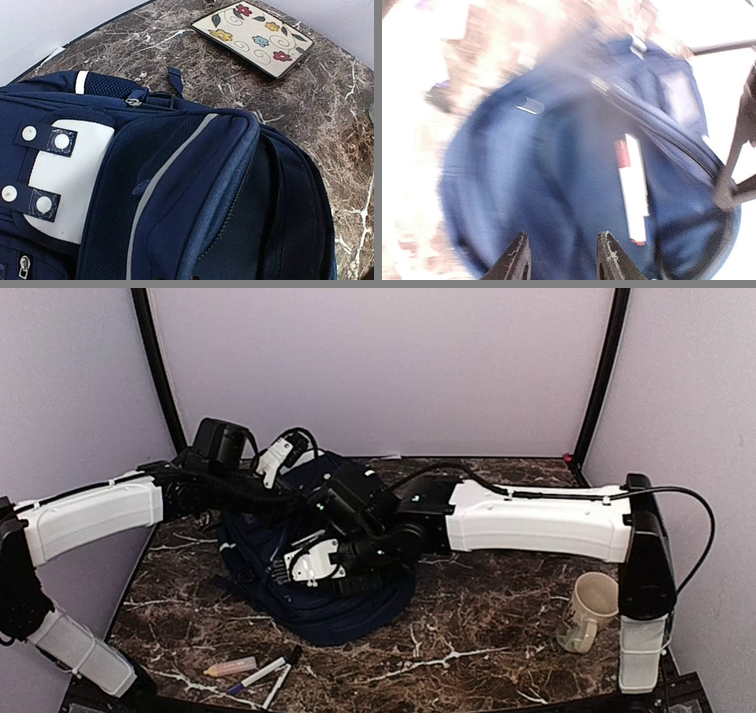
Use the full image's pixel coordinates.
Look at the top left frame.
[INFO] distance the bag @ (186, 195) to the large navy-blue fabric backpack @ (224, 195): 1.8 cm
[INFO] the large navy-blue fabric backpack @ (224, 195) camera distance: 10.1 cm
[INFO] the surface at (192, 50) vs the bag @ (186, 195) nearer camera: the bag @ (186, 195)
[INFO] the surface at (280, 195) or the surface at (257, 29) farther away: the surface at (257, 29)
[INFO] the surface at (185, 165) depth: 12.9 cm
[INFO] the surface at (257, 29) → the surface at (192, 50) length: 17.2 cm
[INFO] which farther the surface at (88, 6) or the surface at (272, 140): the surface at (88, 6)
[INFO] depth of the surface at (371, 4): 48.7 cm
